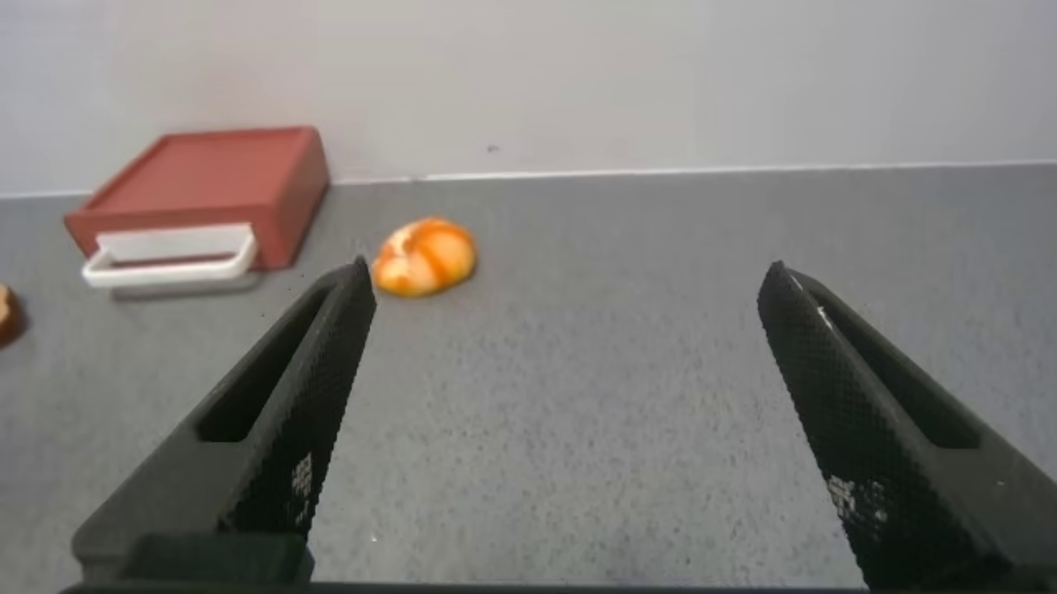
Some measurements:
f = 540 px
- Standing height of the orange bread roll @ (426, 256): 4.9 centimetres
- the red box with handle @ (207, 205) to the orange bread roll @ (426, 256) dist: 22.0 centimetres
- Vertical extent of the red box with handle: 8.4 centimetres
